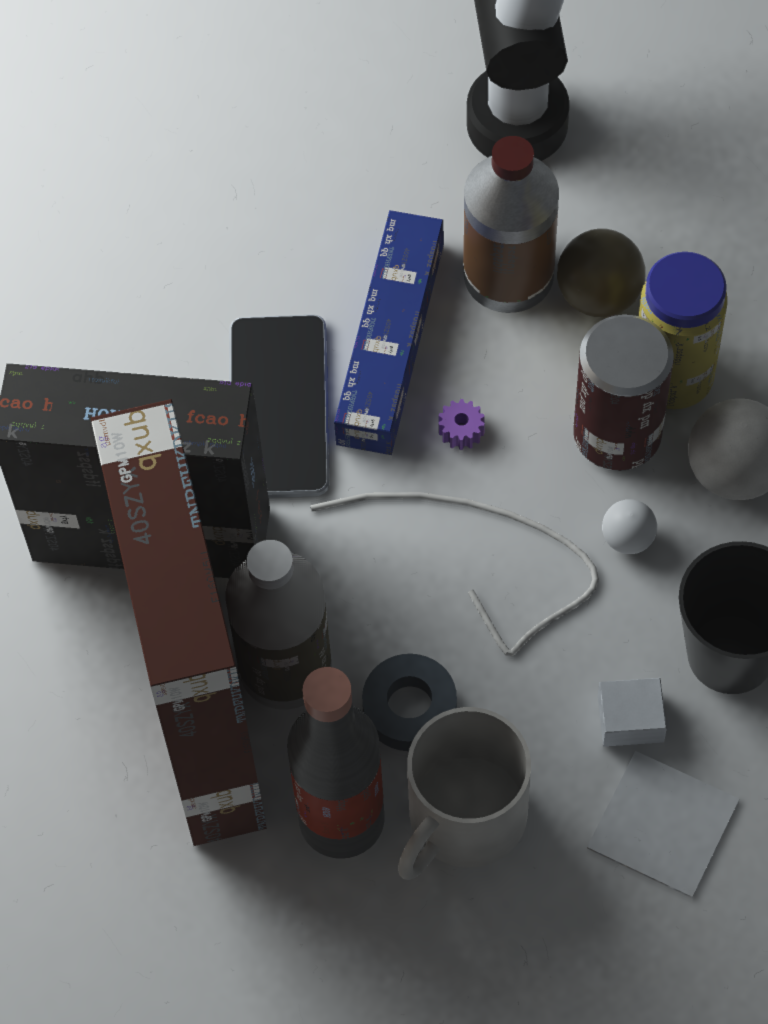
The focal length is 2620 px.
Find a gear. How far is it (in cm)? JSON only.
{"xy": [463, 417], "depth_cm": 195.3}
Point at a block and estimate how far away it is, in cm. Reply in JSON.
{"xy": [631, 712], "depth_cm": 182.5}
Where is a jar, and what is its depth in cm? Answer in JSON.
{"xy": [687, 320], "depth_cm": 184.5}
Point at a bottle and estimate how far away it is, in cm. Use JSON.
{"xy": [277, 624], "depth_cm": 174.5}
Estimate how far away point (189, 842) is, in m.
1.82
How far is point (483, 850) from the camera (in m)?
1.78
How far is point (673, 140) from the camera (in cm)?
207.0
